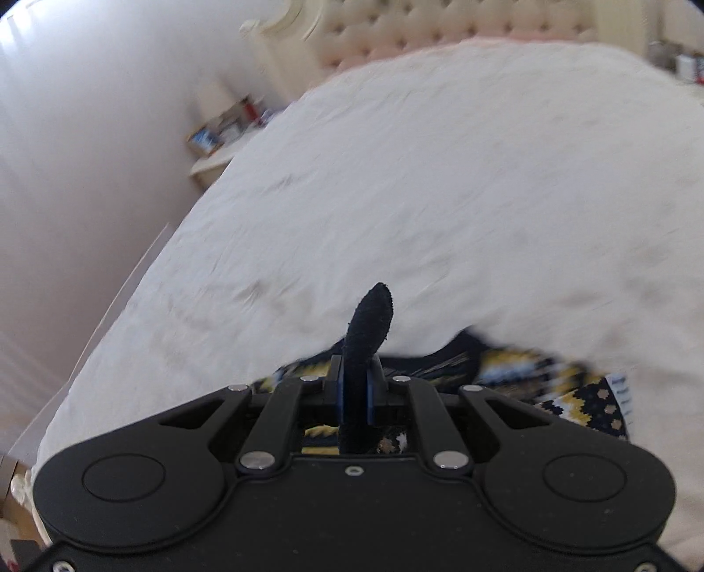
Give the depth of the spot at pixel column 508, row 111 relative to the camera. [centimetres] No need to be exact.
66 centimeters.
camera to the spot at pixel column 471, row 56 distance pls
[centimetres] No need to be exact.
89 centimeters.
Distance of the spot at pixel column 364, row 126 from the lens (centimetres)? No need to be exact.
84 centimeters.
